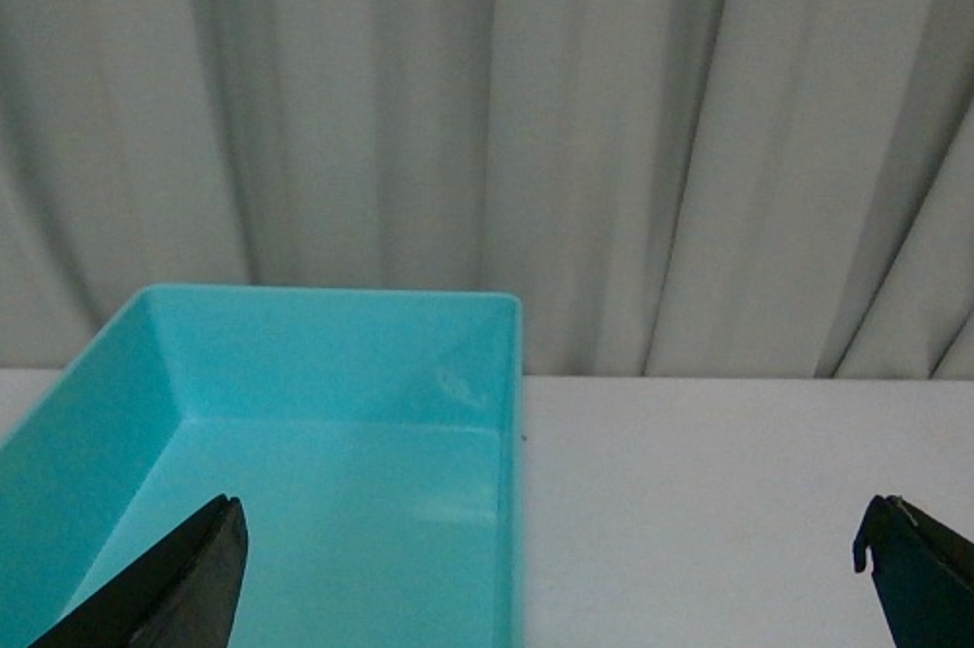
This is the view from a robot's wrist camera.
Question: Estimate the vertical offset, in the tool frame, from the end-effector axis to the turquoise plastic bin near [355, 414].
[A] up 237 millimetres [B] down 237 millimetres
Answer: [B] down 237 millimetres

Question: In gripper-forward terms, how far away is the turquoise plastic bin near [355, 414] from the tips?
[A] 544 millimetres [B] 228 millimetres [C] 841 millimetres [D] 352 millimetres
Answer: [D] 352 millimetres

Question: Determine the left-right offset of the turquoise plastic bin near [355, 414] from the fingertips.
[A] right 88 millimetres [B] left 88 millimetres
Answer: [B] left 88 millimetres

